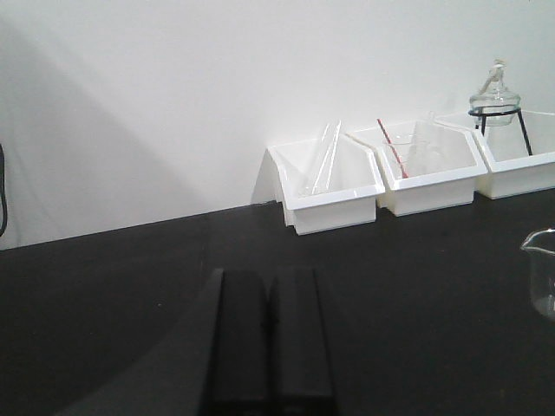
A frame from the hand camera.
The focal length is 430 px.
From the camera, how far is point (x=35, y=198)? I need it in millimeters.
It's about 828 millimeters away.

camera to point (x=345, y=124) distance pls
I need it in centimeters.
About 86.1 centimeters.

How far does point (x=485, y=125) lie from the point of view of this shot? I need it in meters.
About 0.738 meters from the camera.

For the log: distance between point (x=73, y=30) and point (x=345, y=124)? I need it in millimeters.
Somewhere around 530 millimeters.

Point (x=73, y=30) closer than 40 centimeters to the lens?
no

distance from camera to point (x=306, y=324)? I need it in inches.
Maybe 3.5 inches.

